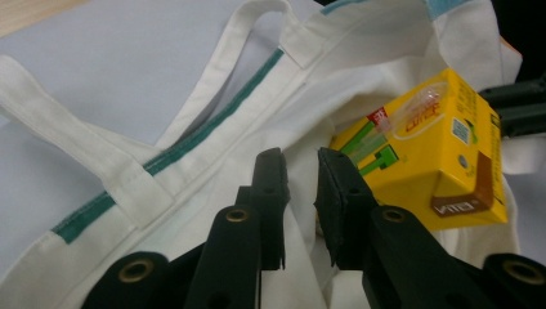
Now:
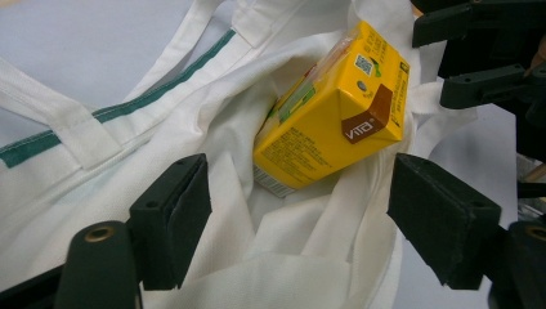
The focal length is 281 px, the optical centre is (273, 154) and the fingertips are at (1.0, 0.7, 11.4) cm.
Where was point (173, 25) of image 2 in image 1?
[211, 40]
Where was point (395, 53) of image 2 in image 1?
[485, 103]
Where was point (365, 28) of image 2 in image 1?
[454, 80]
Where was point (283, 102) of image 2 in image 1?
[345, 145]
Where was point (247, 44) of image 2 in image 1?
[296, 65]
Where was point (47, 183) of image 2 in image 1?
[104, 251]
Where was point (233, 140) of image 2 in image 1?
[294, 195]
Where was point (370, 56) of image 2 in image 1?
[464, 117]
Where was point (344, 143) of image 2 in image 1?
[430, 214]
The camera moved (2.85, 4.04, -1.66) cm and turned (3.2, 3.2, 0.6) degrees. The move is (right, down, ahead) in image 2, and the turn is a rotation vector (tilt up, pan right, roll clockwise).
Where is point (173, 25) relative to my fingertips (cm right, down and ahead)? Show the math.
In image 1: (211, 40)
Lens distortion: small
With the camera's turn undone = (211, 40) rotated by (-3.2, -3.2, -0.6) degrees = (195, 57)
Parallax in y = 57 - 25 = 32 px
Pixels from centre = 57 - 154 = -97 px
Depth = (focal length · move down - pixels from centre · move ahead) / parallax = (281 · 4.04 - (-97) · (-1.66)) / 32 = (1135.24 - 161.02) / 32 = 974.22 / 32 = 30.4 cm
Right of the camera ≈ -10.9 cm
Down from the camera ≈ -14.2 cm
From the fingertips = (right, down, depth) - fingertips = (-10.9, -14.2, 30.4) - (1.0, 0.7, 11.4) = (-11.9, -14.9, 19.0) cm
Between the fingers? no
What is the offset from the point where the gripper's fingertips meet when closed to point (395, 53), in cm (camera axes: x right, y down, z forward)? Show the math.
In image 1: (485, 103)
Lens distortion: small
With the camera's turn undone = (485, 103) rotated by (-3.2, -3.2, -0.6) degrees = (459, 119)
Parallax in y = 119 - 53 = 66 px
Pixels from centre = 119 - 154 = -35 px
Depth = (focal length · move down - pixels from centre · move ahead) / parallax = (281 · 4.04 - (-35) · (-1.66)) / 66 = (1135.24 - 58.1) / 66 = 1077.14 / 66 = 16.3 cm
Right of the camera = (x - centre x) · depth / focal length = (395 - 273) · 16.3 / 281 = 7.1 cm
Down from the camera = (y - centre y) · depth / focal length = (53 - 154) · 16.3 / 281 = -5.9 cm
From the fingertips = (right, down, depth) - fingertips = (7.1, -5.9, 16.3) - (1.0, 0.7, 11.4) = (6.1, -6.6, 4.9) cm
Between the fingers? no
